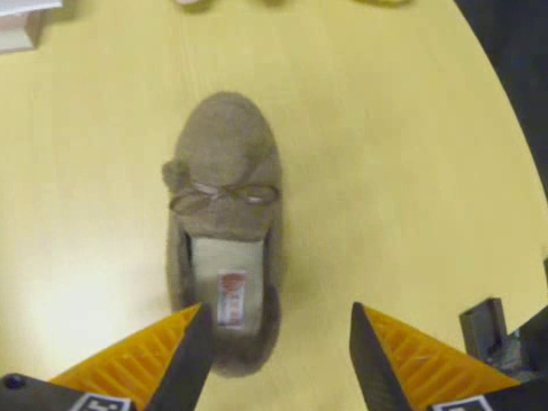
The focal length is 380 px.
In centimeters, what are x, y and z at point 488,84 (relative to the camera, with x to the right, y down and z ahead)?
(31.8, -20.1, 46.6)

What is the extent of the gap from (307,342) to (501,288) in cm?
26.4

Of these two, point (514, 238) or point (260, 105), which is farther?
point (514, 238)

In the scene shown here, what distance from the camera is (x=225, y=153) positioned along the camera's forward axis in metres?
0.26

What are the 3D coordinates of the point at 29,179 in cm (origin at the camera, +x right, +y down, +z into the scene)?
(-21.3, -2.0, 27.8)

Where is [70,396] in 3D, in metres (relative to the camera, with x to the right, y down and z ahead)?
(-0.052, 0.057, 0.073)

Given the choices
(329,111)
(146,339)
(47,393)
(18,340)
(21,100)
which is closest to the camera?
(47,393)

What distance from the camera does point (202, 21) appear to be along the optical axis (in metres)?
0.35

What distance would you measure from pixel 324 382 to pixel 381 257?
151mm

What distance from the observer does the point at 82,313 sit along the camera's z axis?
273 millimetres

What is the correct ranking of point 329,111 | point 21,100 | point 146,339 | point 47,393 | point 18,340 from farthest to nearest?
1. point 329,111
2. point 21,100
3. point 18,340
4. point 146,339
5. point 47,393

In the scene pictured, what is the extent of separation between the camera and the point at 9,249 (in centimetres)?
26.2

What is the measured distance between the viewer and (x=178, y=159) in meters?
0.26

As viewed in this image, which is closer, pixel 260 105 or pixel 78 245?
pixel 78 245

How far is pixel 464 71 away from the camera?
0.45 meters

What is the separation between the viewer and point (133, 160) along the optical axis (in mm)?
308

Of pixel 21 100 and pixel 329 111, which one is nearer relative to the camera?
pixel 21 100

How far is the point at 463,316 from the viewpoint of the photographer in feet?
1.19

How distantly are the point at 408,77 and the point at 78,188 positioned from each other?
15.36 inches

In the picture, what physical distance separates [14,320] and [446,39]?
2.122 ft

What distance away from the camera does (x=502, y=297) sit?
0.40 m

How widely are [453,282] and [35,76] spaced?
1.640ft

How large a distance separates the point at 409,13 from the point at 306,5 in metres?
0.17
